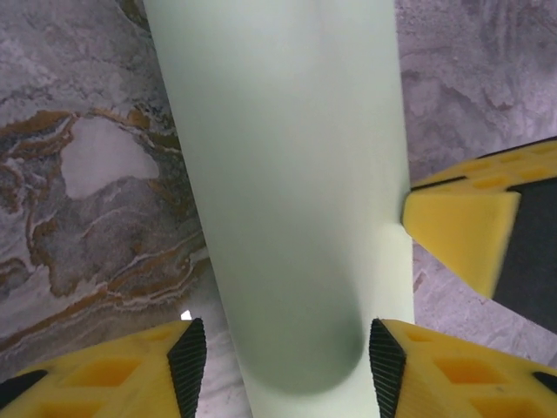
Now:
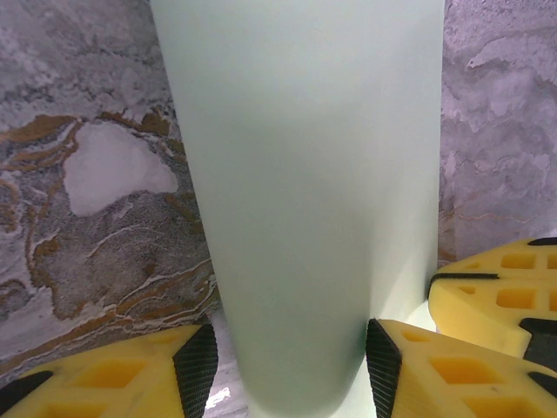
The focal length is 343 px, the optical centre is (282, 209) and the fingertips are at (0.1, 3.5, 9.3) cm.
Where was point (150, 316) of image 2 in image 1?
[139, 293]
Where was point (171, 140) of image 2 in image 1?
[152, 133]
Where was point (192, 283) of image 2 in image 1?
[175, 261]
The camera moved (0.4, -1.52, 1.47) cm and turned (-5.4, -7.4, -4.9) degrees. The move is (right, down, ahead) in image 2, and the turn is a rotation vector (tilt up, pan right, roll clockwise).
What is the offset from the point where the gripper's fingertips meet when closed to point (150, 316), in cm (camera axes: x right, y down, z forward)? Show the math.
Match in image 1: (139, 293)
Lens distortion: small
Corrected for the turn = (139, 293) rotated by (5.4, 7.4, 4.9) degrees = (186, 247)
Parallax in y = 247 - 316 = -69 px
Pixels from centre = 247 - 209 = 38 px
Depth = (focal length * move down - pixels from centre * move ahead) / parallax = (343 * (-1.52) - 38 * 1.47) / (-69) = (-521.36 - 55.86) / (-69) = -577.22 / (-69) = 8.4 cm
Right of the camera = (x - centre x) * depth / focal length = (150 - 282) * 8.4 / 343 = -3.2 cm
Down from the camera = (y - centre y) * depth / focal length = (316 - 209) * 8.4 / 343 = 2.6 cm
From the fingertips = (right, down, depth) - fingertips = (-3.2, 2.6, 8.4) - (0.1, 3.5, 9.3) = (-3.3, -0.9, -0.9) cm
Between the fingers? maybe
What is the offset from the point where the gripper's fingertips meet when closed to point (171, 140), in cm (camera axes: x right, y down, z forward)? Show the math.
Match in image 1: (152, 133)
Lens distortion: small
Corrected for the turn = (152, 133) rotated by (5.4, 7.4, 4.9) degrees = (206, 93)
Parallax in y = 93 - 140 = -47 px
Pixels from centre = 93 - 209 = -116 px
Depth = (focal length * move down - pixels from centre * move ahead) / parallax = (343 * (-1.52) - (-116) * 1.47) / (-47) = (-521.36 - (-170.52)) / (-47) = -350.84 / (-47) = 7.5 cm
Right of the camera = (x - centre x) * depth / focal length = (171 - 282) * 7.5 / 343 = -2.4 cm
Down from the camera = (y - centre y) * depth / focal length = (140 - 209) * 7.5 / 343 = -1.5 cm
From the fingertips = (right, down, depth) - fingertips = (-2.4, -1.5, 7.5) - (0.1, 3.5, 9.3) = (-2.5, -5.0, -1.8) cm
Between the fingers? no
